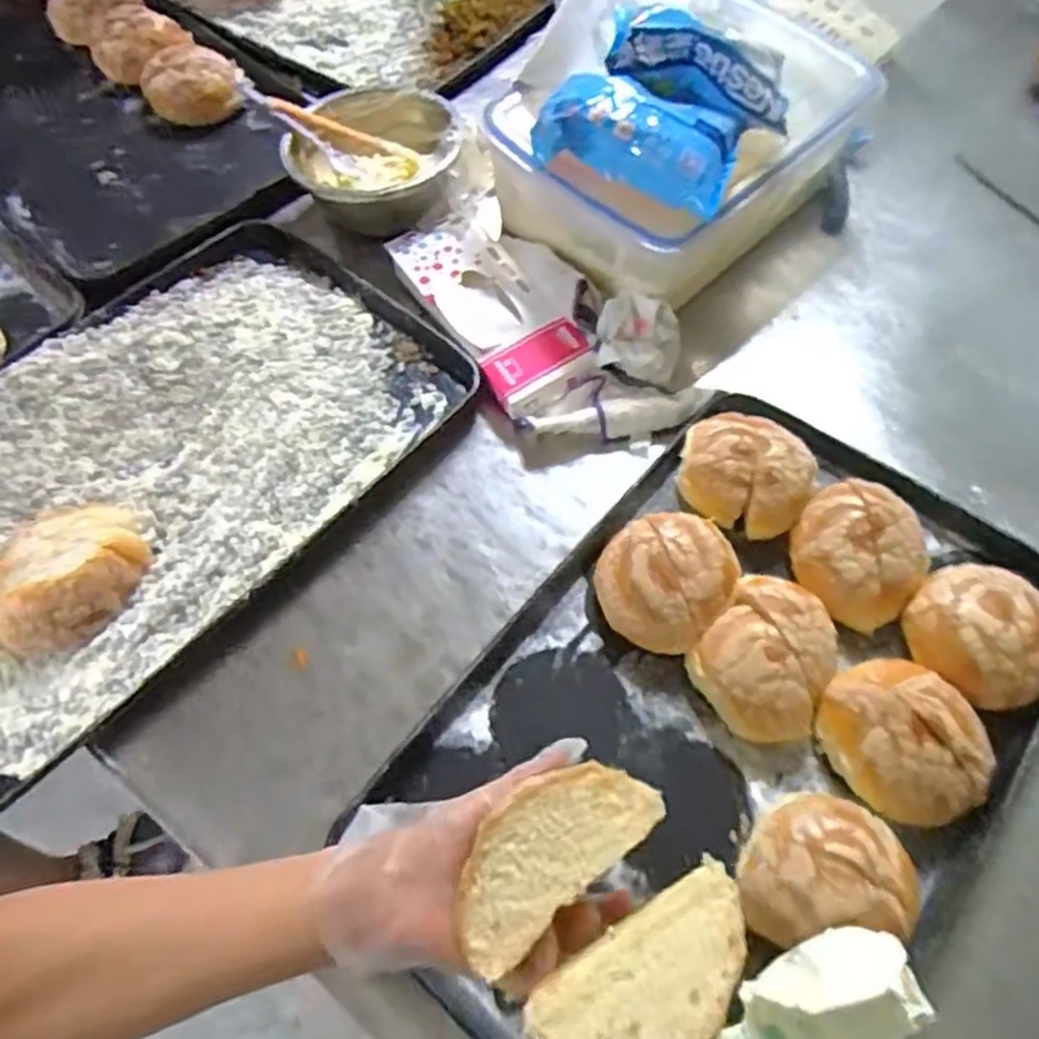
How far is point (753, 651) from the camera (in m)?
0.66
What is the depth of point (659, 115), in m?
0.78
